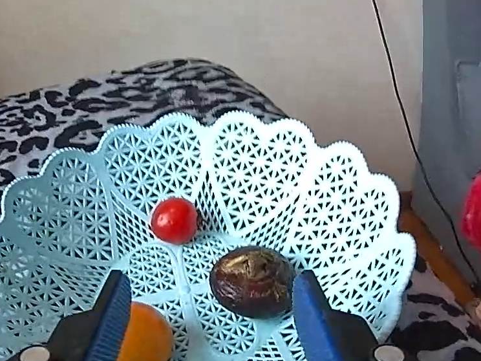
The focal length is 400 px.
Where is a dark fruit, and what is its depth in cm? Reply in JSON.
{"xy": [250, 281], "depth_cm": 18.1}
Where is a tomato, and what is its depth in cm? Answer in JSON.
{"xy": [174, 216], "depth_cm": 23.3}
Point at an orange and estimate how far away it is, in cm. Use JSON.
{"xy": [146, 350], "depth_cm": 15.2}
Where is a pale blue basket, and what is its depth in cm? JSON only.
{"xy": [261, 184], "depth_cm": 25.1}
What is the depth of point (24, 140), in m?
0.408
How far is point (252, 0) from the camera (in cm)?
97.7
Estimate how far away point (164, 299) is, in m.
0.206
